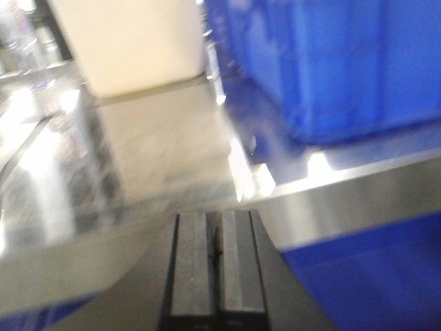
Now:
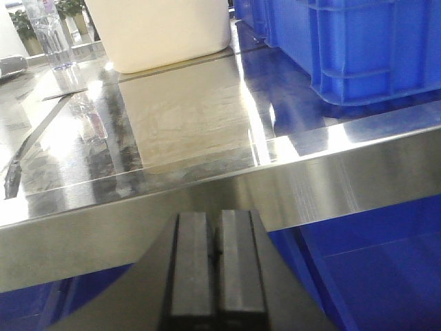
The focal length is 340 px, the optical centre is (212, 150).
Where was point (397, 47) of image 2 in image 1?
[358, 89]
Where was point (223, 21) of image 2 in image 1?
[199, 47]
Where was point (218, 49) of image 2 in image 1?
[195, 75]
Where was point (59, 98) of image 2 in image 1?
[37, 122]
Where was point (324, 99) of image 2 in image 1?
[294, 132]
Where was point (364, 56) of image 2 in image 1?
[329, 95]
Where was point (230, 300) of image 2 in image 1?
on the gripper
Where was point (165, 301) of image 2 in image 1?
on the gripper
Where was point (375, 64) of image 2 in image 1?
[340, 103]
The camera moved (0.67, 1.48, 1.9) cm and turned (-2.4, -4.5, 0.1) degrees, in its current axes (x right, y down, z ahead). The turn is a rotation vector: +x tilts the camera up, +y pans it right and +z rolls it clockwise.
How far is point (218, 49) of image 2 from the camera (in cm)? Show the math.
Same point in image 1: (195, 75)
Lens distortion: small
Corrected for the turn = (195, 75) rotated by (2.4, 4.5, -0.1) degrees = (222, 60)
Disparity in y = 60 − 49 = 11 px
Pixels from centre = 60 − 150 = -90 px
Depth = (focal length × move down − pixels from centre × move ahead) / disparity = (340 × 1.48 − (-90) × 1.9) / 11 = (503.2 − (-171)) / 11 = 674.2 / 11 = 61.3 cm
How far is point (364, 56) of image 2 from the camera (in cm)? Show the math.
Same point in image 1: (329, 95)
Lens distortion: small
Corrected for the turn = (329, 95) rotated by (2.4, 4.5, -0.1) degrees = (361, 78)
Disparity in y = 78 − 56 = 22 px
Pixels from centre = 78 − 150 = -72 px
Depth = (focal length × move down − pixels from centre × move ahead) / disparity = (340 × 1.48 − (-72) × 1.9) / 22 = (503.2 − (-136.8)) / 22 = 640 / 22 = 29.1 cm
